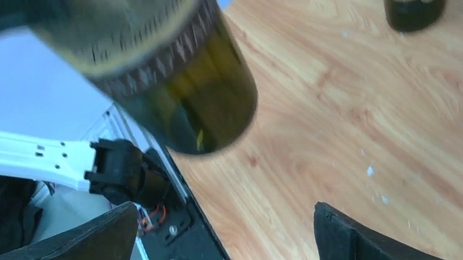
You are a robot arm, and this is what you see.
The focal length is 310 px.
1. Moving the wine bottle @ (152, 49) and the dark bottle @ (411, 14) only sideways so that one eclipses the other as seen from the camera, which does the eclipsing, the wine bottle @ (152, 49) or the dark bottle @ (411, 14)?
the wine bottle
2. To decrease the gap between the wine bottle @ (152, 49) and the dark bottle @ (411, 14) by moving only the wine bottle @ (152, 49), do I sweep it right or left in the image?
right
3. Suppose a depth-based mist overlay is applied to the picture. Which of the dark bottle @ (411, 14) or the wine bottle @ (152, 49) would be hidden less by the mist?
the wine bottle
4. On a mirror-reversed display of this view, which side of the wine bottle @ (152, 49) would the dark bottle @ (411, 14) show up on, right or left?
left
